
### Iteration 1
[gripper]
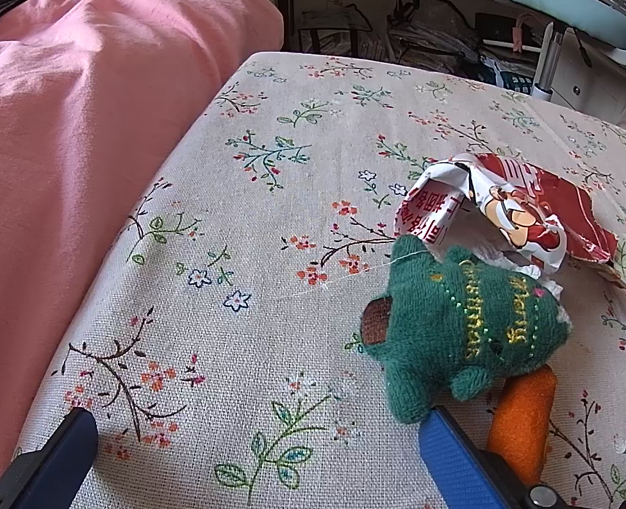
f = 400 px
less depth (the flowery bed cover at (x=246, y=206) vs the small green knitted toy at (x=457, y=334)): the small green knitted toy
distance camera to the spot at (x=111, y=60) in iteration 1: 9in

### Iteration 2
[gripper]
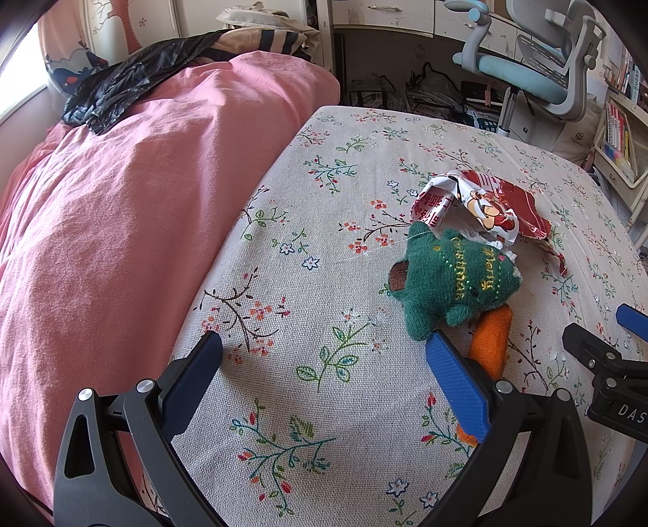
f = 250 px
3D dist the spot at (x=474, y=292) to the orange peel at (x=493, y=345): 1in
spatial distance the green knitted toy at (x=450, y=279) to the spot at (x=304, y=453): 4in
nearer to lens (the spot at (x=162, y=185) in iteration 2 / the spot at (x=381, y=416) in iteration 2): the spot at (x=381, y=416) in iteration 2
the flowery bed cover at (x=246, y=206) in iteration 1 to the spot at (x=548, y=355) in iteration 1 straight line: 5in

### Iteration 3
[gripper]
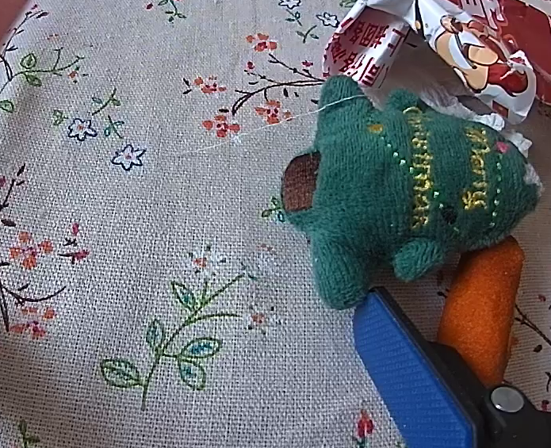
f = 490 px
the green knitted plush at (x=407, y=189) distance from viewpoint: 4in
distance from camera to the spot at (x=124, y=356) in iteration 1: 5in
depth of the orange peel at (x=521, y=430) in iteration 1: 4in
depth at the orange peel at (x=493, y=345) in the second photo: 3in
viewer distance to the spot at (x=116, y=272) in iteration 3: 5in
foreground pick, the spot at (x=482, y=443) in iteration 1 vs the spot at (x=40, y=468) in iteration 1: the spot at (x=40, y=468) in iteration 1
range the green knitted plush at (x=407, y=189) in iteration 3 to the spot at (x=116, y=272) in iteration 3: 3in
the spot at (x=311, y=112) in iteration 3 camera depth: 6in
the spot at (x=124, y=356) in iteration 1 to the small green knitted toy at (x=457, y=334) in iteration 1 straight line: 4in
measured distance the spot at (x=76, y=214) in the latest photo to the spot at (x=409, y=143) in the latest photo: 3in
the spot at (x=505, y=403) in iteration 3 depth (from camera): 3in
